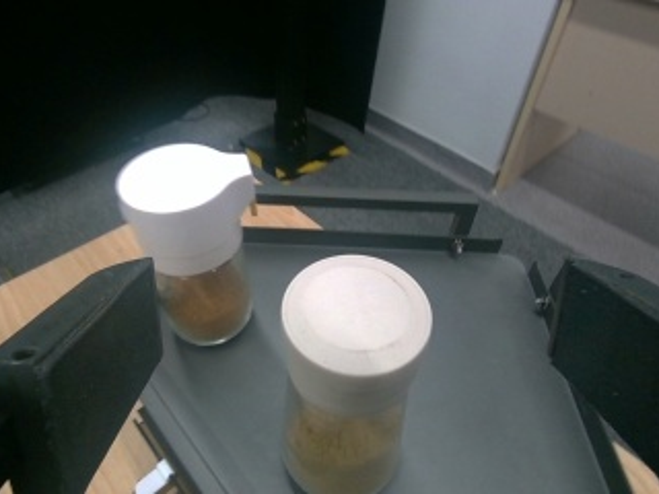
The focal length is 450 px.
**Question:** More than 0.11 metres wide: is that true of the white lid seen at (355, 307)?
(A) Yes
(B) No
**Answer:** B

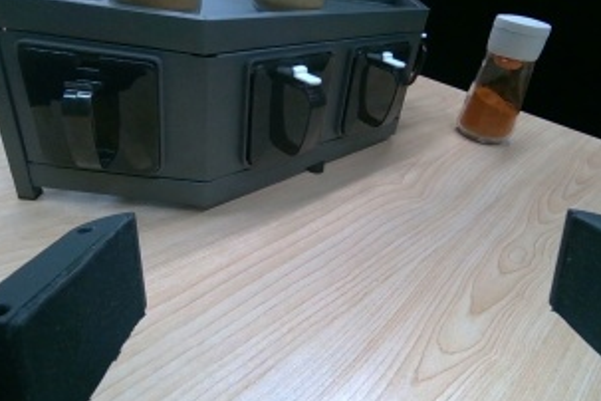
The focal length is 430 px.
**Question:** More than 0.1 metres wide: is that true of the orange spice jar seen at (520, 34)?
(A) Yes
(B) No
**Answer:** B

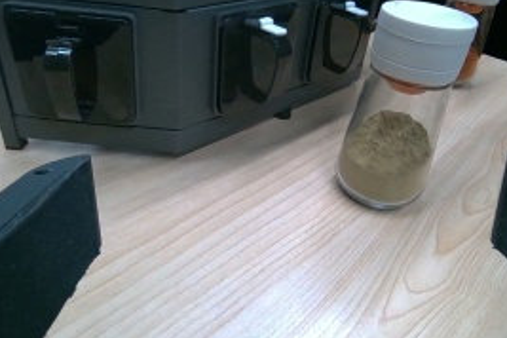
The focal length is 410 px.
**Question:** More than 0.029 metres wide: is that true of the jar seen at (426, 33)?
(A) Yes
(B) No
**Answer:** A

